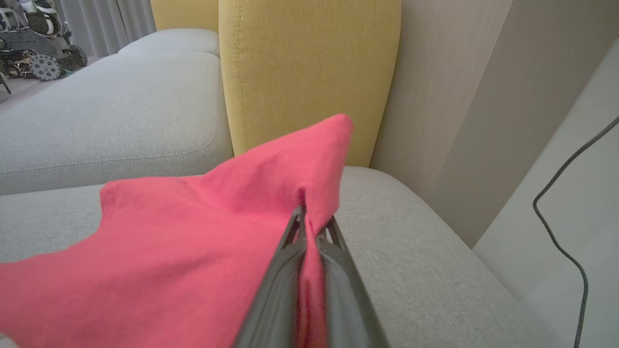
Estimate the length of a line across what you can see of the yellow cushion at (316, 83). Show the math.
Actual size ≈ 30.1 cm
Opposite edges: (223, 83), (390, 83)
Size in the image = 390 - 223 = 167 px
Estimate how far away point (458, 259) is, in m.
0.260
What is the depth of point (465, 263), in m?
0.257
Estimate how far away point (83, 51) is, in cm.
224.0
